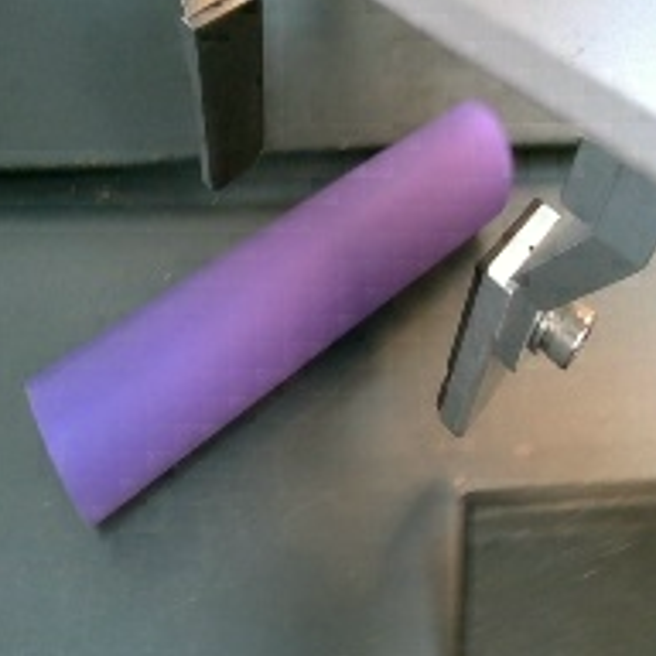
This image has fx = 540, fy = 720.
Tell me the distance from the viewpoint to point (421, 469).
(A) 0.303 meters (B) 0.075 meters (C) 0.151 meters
C
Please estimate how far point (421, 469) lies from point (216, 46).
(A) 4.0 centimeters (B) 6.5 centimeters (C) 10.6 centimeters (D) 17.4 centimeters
C
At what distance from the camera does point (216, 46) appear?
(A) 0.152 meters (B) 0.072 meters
A
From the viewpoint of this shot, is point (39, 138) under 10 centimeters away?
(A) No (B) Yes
A
